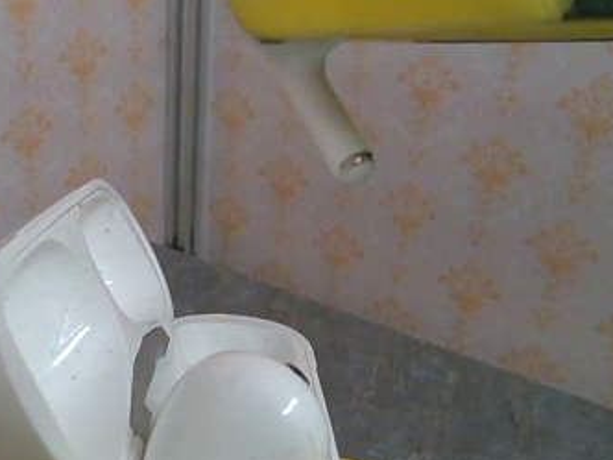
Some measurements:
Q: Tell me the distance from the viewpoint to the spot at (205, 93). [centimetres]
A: 80 centimetres.
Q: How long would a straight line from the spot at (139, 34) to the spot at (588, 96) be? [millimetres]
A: 427 millimetres.
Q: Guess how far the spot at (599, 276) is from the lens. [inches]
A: 26 inches.
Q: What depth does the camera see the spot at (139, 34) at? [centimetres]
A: 74 centimetres.
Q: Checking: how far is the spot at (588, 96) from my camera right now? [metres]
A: 0.62 metres.
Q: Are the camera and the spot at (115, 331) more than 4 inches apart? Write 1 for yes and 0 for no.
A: 0
